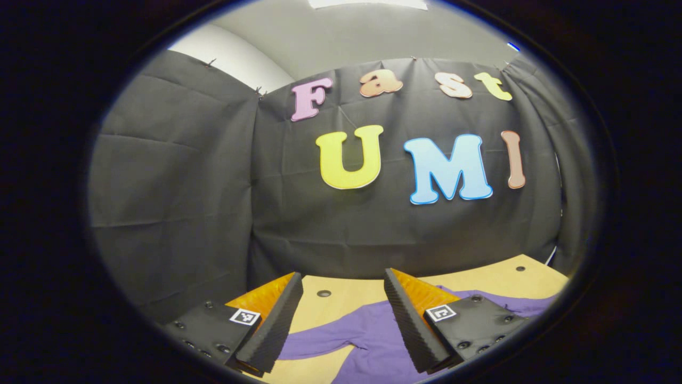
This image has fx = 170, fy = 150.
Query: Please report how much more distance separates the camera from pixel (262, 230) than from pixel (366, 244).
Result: 22.6 centimeters.
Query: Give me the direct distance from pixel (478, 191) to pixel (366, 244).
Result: 58.8 centimeters.
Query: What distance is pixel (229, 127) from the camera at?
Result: 91.6 centimeters.
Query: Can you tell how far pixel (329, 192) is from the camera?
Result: 83.6 centimeters.
